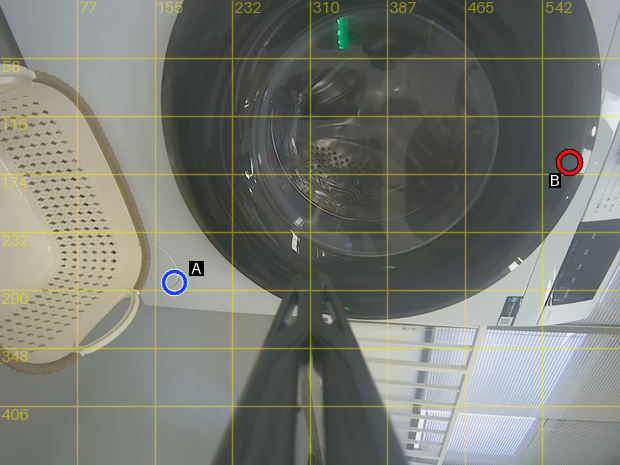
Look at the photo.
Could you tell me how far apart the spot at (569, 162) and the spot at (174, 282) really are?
0.606m
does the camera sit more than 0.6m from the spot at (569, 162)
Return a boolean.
false
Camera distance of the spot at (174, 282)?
0.584m
